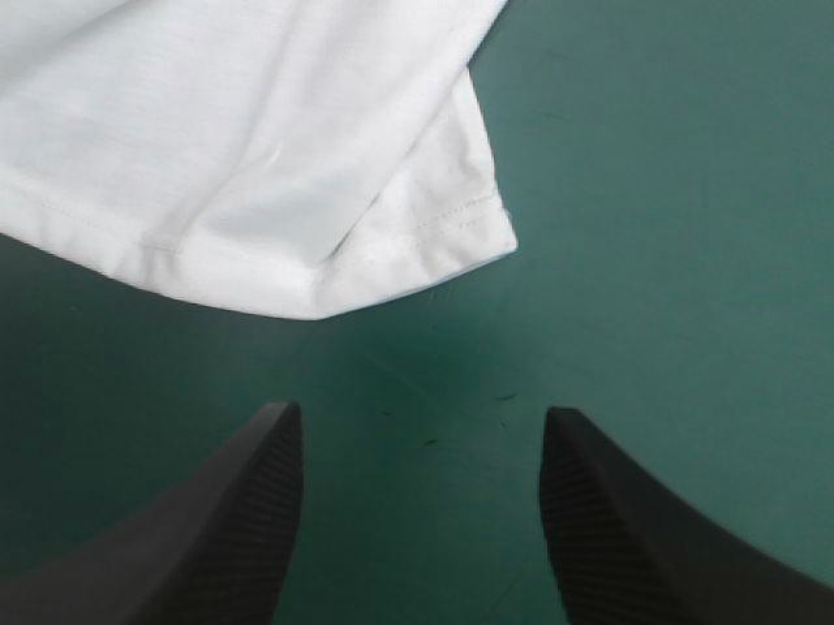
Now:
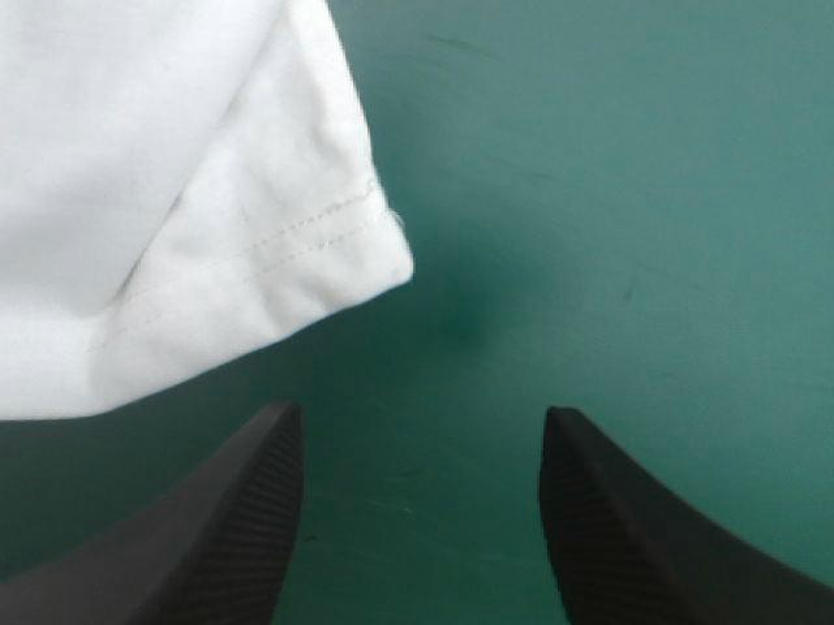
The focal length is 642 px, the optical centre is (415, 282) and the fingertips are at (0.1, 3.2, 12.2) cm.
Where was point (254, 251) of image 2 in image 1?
[418, 230]
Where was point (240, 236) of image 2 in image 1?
[410, 221]
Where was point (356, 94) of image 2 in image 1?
[487, 139]
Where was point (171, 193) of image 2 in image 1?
[374, 192]
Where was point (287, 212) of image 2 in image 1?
[441, 206]
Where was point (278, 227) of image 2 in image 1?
[434, 215]
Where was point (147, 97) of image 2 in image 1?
[372, 133]
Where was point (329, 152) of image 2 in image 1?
[469, 172]
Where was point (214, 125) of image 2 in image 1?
[403, 154]
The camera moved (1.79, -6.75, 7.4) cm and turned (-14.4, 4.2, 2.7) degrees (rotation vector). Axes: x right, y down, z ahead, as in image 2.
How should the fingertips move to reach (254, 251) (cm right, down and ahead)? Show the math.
Match in image 1: (418, 230)
Lens distortion: small
With the camera's turn undone = (418, 230) rotated by (14.4, -4.2, -2.7) degrees = (363, 61)
Shift in y = 61 − 251 = -190 px
Pixels from centre = 61 − 282 = -221 px
Depth = (focal length × move down − pixels from centre × move ahead) / shift = (642 × (-6.75) − (-221) × 7.4) / (-190) = (-4333.5 − (-1635.4)) / (-190) = -2698.1 / (-190) = 14.2 cm
Right of the camera = (x − centre x) × depth / focal length = (254 − 415) × 14.2 / 642 = -3.6 cm
Down from the camera = (y − centre y) × depth / focal length = (251 − 282) × 14.2 / 642 = -0.7 cm
From the fingertips = (right, down, depth) − fingertips = (-3.6, -0.7, 14.2) − (0.1, 3.2, 12.2) = (-3.7, -3.9, 2.0) cm
If I closed now, would that point be between the fingertips? no
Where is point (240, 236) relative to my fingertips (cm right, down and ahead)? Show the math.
Match in image 1: (410, 221)
Lens distortion: small
With the camera's turn undone = (410, 221) rotated by (14.4, -4.2, -2.7) degrees = (354, 51)
Shift in y = 51 − 236 = -185 px
Pixels from centre = 51 − 282 = -231 px
Depth = (focal length × move down − pixels from centre × move ahead) / shift = (642 × (-6.75) − (-231) × 7.4) / (-185) = (-4333.5 − (-1709.4)) / (-185) = -2624.1 / (-185) = 14.2 cm
Right of the camera = (x − centre x) × depth / focal length = (240 − 415) × 14.2 / 642 = -3.9 cm
Down from the camera = (y − centre y) × depth / focal length = (236 − 282) × 14.2 / 642 = -1.0 cm
From the fingertips = (right, down, depth) − fingertips = (-3.9, -1.0, 14.2) − (0.1, 3.2, 12.2) = (-4.0, -4.2, 2.0) cm
If I closed now, would that point be between the fingertips? no
